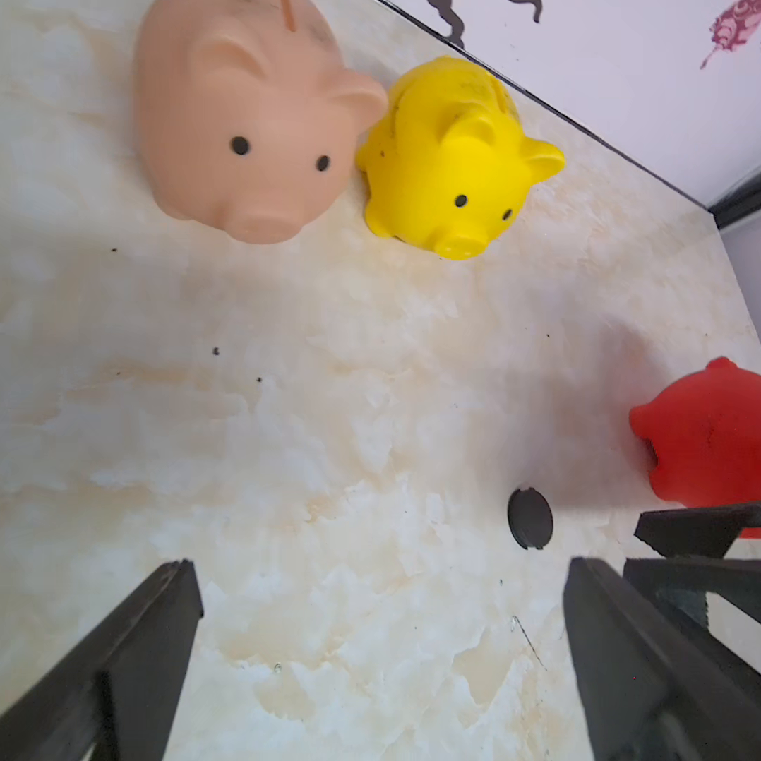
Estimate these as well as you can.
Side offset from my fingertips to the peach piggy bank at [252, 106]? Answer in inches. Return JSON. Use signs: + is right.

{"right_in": -2}

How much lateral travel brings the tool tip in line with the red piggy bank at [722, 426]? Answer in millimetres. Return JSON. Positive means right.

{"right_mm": 253}

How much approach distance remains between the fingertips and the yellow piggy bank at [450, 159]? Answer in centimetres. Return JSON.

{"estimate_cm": 21}

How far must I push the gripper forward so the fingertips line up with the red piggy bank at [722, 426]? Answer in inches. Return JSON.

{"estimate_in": 8}

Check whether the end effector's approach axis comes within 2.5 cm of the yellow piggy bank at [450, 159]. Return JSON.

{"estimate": false}

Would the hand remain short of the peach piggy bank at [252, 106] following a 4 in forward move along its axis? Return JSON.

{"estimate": true}

